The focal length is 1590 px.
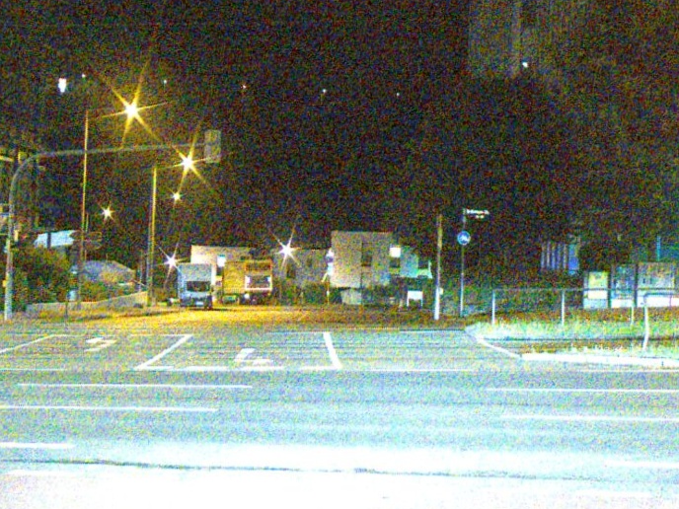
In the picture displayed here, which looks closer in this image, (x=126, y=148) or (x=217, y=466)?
(x=217, y=466)

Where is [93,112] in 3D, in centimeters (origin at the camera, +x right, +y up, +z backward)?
(-1046, 577, -6869)

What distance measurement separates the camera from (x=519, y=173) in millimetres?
57447

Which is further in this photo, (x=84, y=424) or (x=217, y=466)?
(x=84, y=424)

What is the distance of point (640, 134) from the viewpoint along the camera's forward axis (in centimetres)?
5153

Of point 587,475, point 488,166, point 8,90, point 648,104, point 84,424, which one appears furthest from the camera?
point 8,90

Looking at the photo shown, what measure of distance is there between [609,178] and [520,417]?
3975 cm

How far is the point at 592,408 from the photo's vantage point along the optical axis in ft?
57.6

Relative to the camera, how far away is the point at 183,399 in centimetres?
1832

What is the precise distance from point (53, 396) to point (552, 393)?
595cm

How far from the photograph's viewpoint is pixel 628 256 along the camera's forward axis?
6099 cm

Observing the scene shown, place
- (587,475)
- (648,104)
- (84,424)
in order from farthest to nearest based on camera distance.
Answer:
(648,104)
(84,424)
(587,475)

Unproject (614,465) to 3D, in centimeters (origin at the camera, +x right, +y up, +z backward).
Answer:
(225, -165, -1295)

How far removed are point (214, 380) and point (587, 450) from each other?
339 inches

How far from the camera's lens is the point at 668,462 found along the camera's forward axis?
13202 mm

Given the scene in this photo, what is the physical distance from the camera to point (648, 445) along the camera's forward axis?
47.0ft

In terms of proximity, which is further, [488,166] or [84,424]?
[488,166]

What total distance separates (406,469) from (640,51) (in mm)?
43188

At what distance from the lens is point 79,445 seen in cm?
1377

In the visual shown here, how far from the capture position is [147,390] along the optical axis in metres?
19.8

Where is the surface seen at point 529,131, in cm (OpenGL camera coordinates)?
(703, 432, -5867)

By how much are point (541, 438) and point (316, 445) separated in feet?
7.20

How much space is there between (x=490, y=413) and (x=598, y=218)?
35535mm
